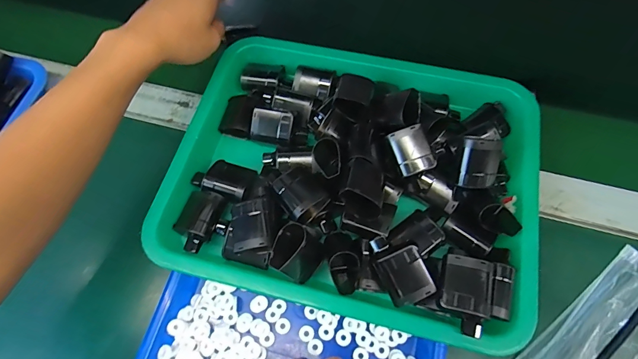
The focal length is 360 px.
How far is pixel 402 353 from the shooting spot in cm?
31.9

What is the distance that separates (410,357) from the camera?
315 mm

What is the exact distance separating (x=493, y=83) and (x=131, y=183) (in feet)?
1.321

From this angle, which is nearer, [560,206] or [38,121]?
[38,121]

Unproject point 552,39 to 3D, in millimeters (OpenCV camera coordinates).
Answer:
(439, -264, 687)

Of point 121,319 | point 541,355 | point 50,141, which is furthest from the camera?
point 121,319

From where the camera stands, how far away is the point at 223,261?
0.326 meters

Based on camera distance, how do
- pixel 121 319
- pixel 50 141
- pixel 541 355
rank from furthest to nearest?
pixel 121 319 > pixel 541 355 > pixel 50 141

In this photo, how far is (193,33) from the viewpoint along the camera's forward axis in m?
0.339

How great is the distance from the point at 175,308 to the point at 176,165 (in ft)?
0.431

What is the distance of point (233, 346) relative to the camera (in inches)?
12.71

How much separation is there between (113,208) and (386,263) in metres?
0.299

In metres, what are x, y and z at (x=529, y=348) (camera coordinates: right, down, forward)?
(0.183, 0.147, 0.317)

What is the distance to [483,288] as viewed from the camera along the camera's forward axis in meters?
0.271

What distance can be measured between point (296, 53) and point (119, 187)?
0.247 metres

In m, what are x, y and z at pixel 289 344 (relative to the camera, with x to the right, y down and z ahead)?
(-0.026, 0.148, 0.327)

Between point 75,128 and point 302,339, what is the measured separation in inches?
10.19

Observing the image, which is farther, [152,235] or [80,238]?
[80,238]

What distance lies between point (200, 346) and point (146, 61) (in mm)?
256

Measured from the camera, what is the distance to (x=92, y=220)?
0.391 meters

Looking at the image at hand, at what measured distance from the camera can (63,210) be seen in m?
0.298

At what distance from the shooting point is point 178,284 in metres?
0.335

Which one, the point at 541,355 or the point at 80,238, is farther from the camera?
the point at 80,238
